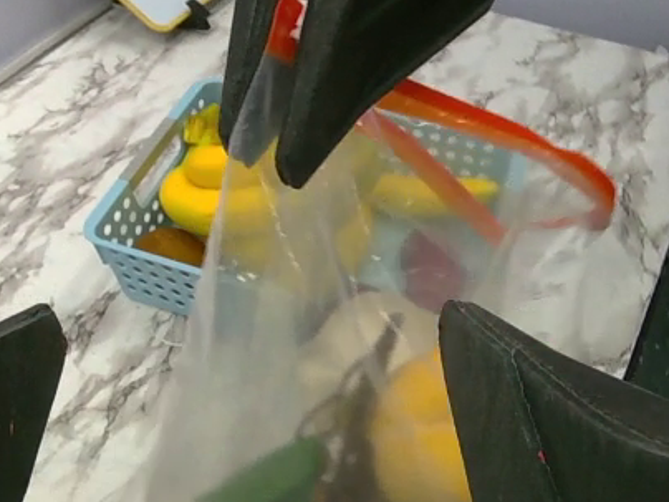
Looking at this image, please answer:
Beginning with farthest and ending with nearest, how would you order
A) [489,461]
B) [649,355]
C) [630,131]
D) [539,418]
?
[630,131] > [649,355] > [489,461] > [539,418]

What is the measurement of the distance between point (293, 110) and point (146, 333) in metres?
0.403

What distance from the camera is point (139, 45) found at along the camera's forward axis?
77.2 cm

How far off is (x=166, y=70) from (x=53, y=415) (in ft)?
1.410

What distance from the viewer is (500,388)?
11.5 cm

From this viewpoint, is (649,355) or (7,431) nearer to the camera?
(7,431)

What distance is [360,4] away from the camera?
14.0 cm

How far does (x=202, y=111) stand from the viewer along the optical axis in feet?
1.850

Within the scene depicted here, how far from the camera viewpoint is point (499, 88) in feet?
2.318

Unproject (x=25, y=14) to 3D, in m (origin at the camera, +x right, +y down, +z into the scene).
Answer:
(-0.381, -0.292, 0.763)

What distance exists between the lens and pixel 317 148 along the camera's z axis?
151mm

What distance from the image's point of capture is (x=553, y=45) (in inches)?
29.72

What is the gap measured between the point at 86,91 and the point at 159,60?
0.309 feet

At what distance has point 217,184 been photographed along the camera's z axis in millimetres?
491

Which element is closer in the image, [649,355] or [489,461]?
[489,461]

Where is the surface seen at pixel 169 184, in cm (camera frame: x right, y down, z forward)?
(-13.4, -5.4, 51.8)

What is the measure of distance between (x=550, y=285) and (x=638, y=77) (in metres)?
0.315

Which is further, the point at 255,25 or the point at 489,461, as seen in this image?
the point at 255,25

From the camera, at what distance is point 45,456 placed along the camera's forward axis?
443 mm

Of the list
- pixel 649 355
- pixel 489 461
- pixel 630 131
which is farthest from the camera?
pixel 630 131

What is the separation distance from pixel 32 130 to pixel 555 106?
0.553m

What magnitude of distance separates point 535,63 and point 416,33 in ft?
2.041

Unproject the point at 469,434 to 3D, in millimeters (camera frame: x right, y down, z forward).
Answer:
(27, 37, 134)
